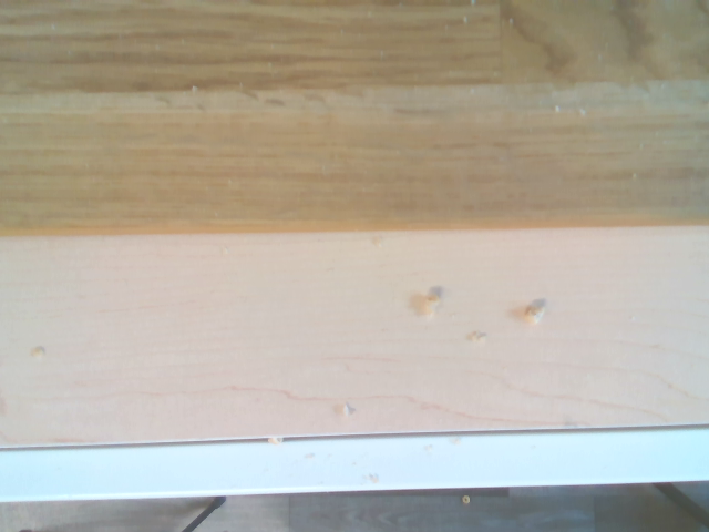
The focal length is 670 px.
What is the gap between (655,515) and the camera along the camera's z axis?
2.496 ft

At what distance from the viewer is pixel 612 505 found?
0.76m
